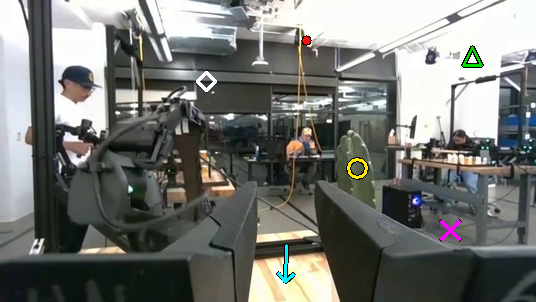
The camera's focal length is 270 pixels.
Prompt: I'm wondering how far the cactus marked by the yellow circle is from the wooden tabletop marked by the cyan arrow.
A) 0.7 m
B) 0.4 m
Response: B)

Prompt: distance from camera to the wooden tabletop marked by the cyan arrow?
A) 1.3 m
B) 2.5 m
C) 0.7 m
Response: C)

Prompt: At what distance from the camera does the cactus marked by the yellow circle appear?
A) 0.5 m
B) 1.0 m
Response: A)

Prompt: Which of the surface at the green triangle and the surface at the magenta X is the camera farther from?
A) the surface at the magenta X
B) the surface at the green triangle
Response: B)

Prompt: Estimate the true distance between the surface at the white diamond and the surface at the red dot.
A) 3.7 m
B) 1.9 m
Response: B)

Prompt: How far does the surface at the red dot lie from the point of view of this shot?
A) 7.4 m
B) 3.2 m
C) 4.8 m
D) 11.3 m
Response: C)

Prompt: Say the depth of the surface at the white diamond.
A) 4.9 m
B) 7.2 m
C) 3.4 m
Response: A)

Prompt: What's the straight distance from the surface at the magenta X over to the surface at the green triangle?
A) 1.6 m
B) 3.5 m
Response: B)

